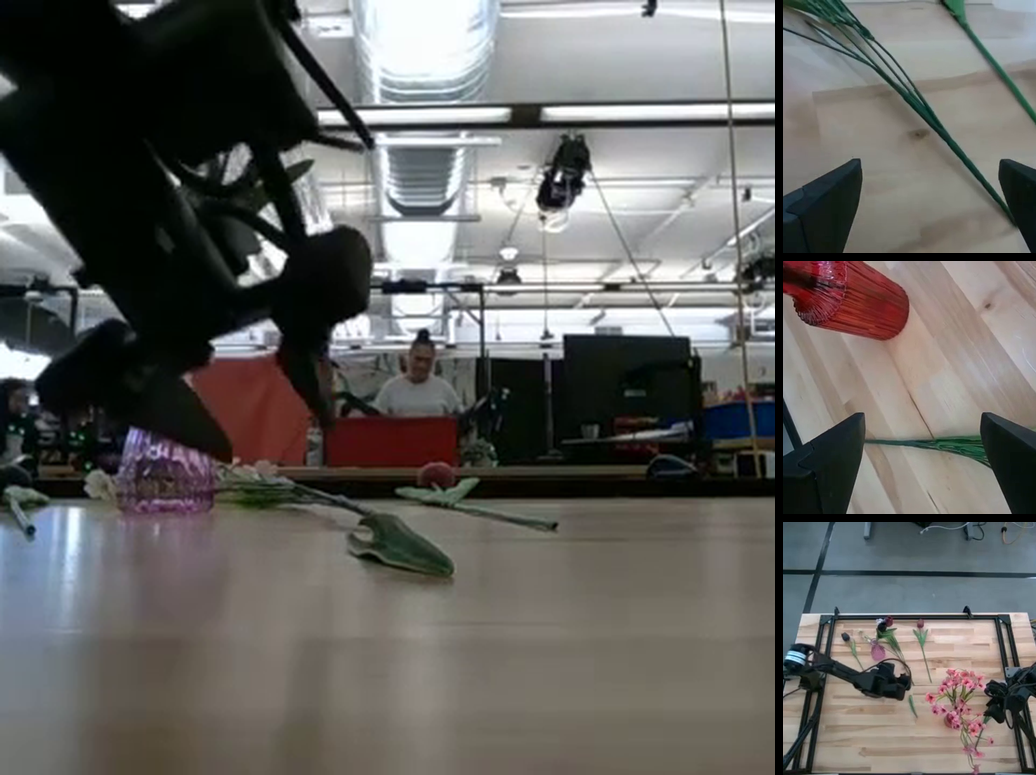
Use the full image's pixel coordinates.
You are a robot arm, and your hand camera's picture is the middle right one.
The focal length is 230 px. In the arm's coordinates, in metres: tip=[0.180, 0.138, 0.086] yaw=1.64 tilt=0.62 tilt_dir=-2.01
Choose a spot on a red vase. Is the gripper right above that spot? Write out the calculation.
Red vase: at (848, 292)
Going straight down, the gripper lands at: (980, 401)
Gap right in the picture ≈ -0.072 m
Gap up in the picture ≈ 0.078 m
Picture right, in the arm's axes = (cos(yaw), sin(yaw)) = (cos(1.64), sin(1.64)) = (-0.069, 0.998)
Picture up, in the arm's axes = (-sin(yaw), cos(yaw)) = (-0.998, -0.069)
Move = gap right × picture right + gap up × picture up = -0.072 × (-0.069, 0.998) + 0.078 × (-0.998, -0.069) = (-0.073, -0.077) m
New position = tip + move = (0.180, 0.138) + (-0.073, -0.077) = (0.107, 0.061) m
Distance to move = √((-0.073)² + (-0.077)²) = 0.106 m
Lined up (within 0.02 m)? 0.106 ≥ 0.02, so no
